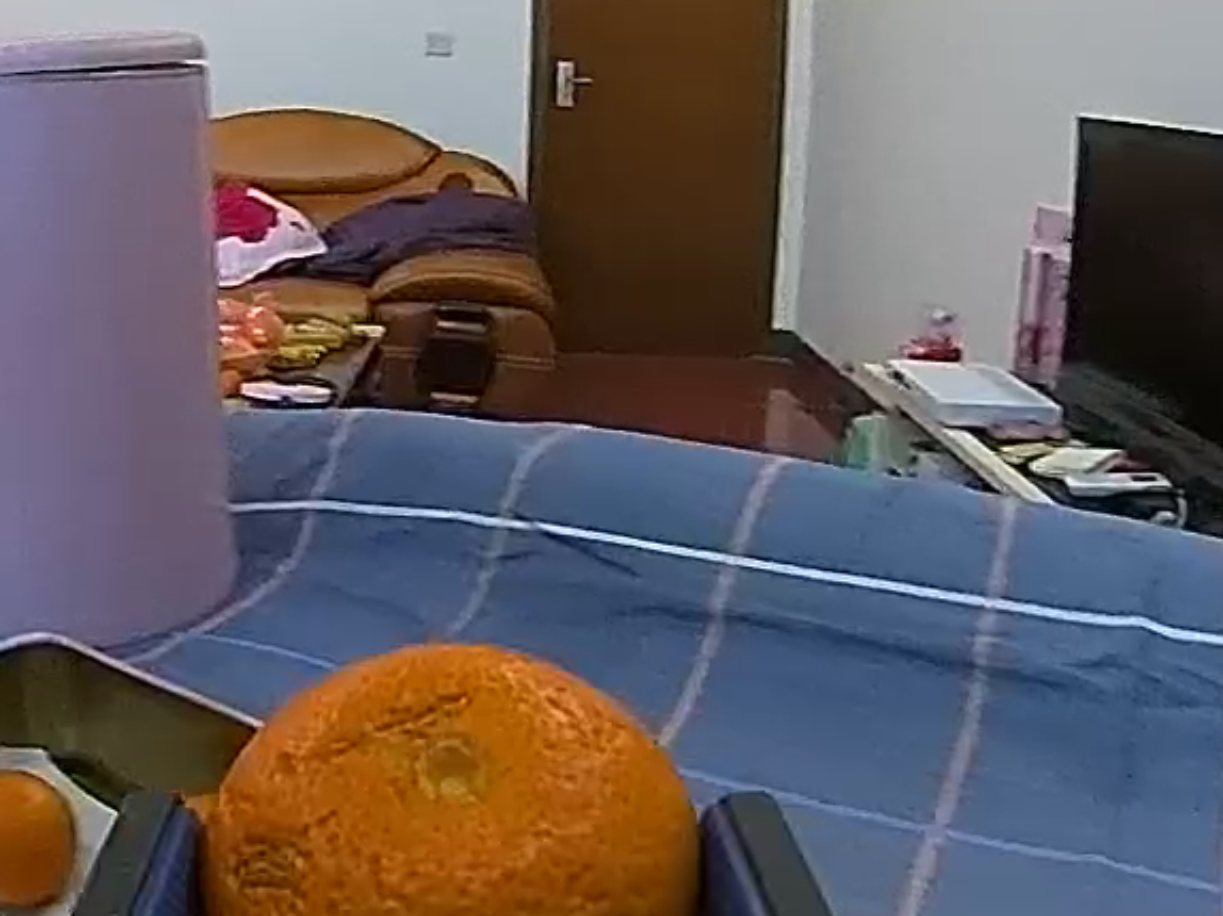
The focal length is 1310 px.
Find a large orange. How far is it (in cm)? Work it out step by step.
Position in the image: (452, 848)
Edges: (203, 886), (695, 886)
Apparent size = 695 - 203 = 492 px
Physical size ≈ 4.2 cm
Depth = focal length * physical size / apparent size = 1310 * 4.2 / 492 = 11.2 cm
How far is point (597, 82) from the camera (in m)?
4.194
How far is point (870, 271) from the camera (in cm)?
358.0
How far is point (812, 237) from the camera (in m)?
4.159
